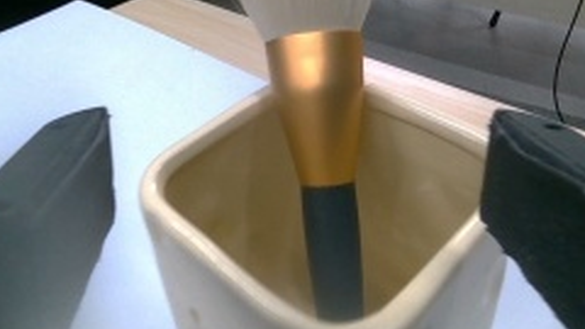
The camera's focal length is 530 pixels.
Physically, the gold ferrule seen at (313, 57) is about 4 centimeters in length.
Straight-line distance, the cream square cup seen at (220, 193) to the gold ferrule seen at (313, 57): 5 centimeters.
